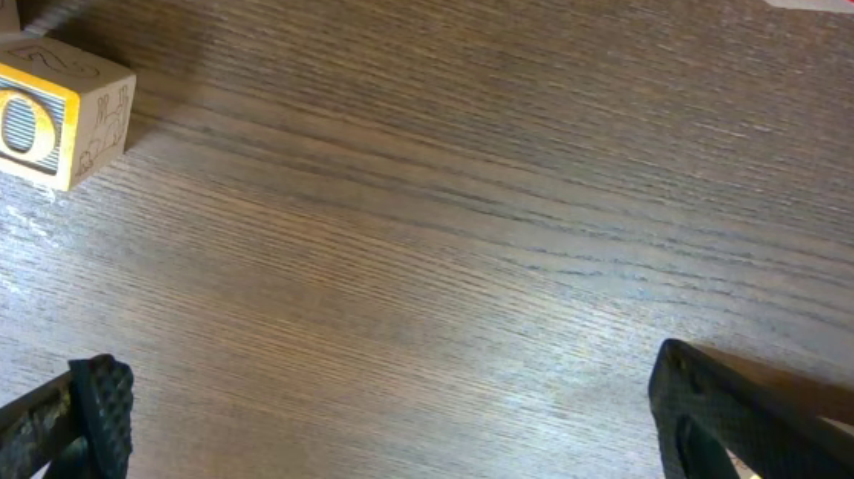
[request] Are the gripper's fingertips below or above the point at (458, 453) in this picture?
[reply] above
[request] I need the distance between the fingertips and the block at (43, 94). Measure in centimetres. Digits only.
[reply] 10.7
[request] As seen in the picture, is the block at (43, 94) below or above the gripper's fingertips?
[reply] above
